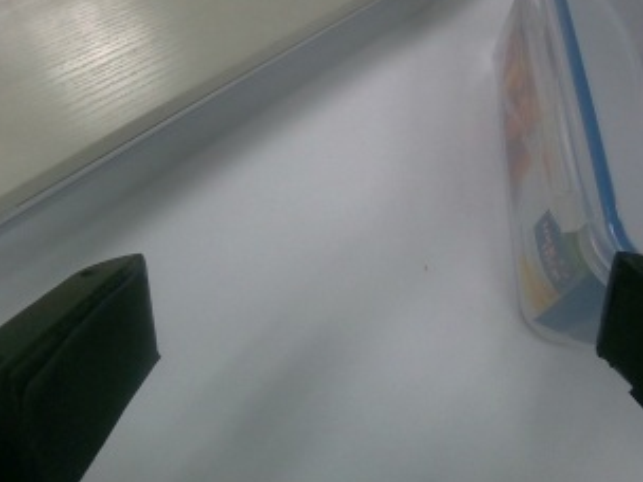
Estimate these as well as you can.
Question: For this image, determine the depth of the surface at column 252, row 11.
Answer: 24.5 centimetres

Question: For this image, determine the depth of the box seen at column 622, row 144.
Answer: 14.4 centimetres

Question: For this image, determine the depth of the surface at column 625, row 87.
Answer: 15.6 centimetres

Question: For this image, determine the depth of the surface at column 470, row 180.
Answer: 21.7 centimetres

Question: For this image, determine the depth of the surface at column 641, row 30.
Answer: 17.3 centimetres

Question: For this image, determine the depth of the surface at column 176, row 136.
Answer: 21.6 centimetres

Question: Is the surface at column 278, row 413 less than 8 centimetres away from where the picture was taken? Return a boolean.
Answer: false

